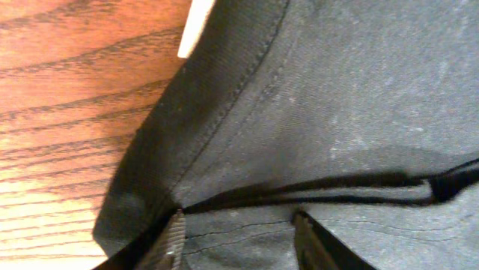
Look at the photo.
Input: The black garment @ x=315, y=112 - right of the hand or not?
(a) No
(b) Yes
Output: (b)
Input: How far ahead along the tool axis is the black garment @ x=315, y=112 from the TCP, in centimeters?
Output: 1.0 cm
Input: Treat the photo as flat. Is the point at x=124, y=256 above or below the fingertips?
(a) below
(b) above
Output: (a)
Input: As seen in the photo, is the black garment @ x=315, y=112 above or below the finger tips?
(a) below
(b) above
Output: (b)
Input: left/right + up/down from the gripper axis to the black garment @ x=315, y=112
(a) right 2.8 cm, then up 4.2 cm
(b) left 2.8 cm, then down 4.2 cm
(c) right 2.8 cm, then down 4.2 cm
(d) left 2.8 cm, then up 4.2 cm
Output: (a)
